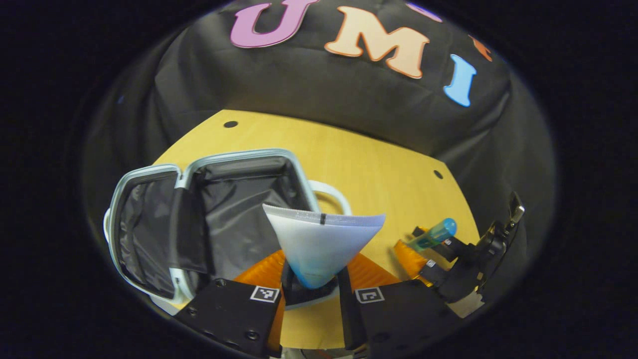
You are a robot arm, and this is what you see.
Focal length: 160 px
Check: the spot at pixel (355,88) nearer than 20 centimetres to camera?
Nope
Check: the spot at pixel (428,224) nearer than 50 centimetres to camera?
Yep
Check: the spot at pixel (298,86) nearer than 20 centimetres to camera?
Nope
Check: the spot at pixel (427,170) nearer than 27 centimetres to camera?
Nope
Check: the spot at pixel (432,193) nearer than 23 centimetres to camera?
Nope
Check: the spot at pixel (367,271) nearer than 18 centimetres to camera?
Yep
